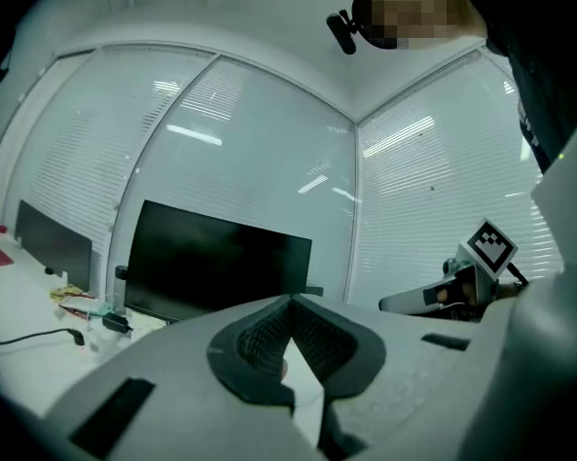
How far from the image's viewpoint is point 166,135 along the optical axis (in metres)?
0.51

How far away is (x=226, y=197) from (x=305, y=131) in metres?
0.69

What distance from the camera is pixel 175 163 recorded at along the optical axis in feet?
1.74

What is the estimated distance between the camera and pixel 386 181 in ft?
2.61

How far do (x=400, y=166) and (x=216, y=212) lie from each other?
1050 mm

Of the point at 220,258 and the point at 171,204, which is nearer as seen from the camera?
the point at 220,258

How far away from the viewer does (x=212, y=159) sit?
0.61m

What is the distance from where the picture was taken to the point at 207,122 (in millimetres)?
597

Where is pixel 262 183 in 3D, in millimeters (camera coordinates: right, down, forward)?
(-132, -238, 707)

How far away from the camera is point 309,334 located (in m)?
0.08

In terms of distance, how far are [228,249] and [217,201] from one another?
276 millimetres

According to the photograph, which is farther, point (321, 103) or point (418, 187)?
point (321, 103)

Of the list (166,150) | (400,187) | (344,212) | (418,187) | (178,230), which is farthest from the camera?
(344,212)

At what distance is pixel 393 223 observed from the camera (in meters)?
0.72

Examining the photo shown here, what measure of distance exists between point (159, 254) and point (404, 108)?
158.0 centimetres

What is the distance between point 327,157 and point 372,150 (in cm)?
38.4

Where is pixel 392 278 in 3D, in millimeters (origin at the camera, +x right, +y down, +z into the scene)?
(540, 256, 654)

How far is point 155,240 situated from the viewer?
1.211ft

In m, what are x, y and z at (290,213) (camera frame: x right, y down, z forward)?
(0.010, -0.090, 0.763)

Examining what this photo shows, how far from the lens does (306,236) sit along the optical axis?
793mm

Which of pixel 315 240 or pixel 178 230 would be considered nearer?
pixel 178 230

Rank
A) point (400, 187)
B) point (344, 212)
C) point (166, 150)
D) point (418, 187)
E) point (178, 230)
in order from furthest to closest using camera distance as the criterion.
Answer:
point (344, 212) > point (400, 187) > point (418, 187) > point (166, 150) > point (178, 230)

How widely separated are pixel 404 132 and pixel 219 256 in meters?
1.24
